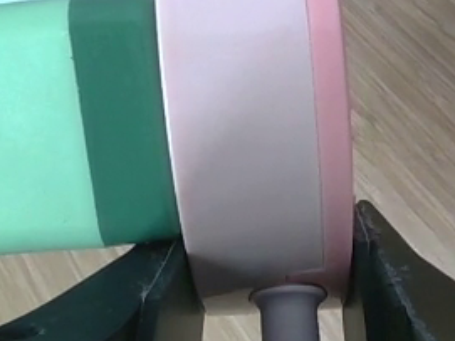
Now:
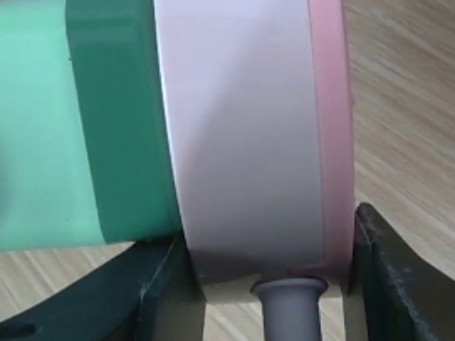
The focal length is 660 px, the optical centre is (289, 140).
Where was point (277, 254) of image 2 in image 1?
moved
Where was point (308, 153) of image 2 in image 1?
moved
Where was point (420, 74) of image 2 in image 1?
out of view
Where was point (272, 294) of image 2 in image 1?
on the gripper
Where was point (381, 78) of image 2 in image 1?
out of view
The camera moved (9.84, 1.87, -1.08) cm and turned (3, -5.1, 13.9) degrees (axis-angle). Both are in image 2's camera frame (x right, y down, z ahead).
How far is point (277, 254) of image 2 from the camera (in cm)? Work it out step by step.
Same point in image 1: it moved, so can't triangulate
Depth by eye ≈ 10.8 cm
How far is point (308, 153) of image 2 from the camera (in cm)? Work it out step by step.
Same point in image 1: it moved, so can't triangulate
Depth by eye ≈ 10.0 cm
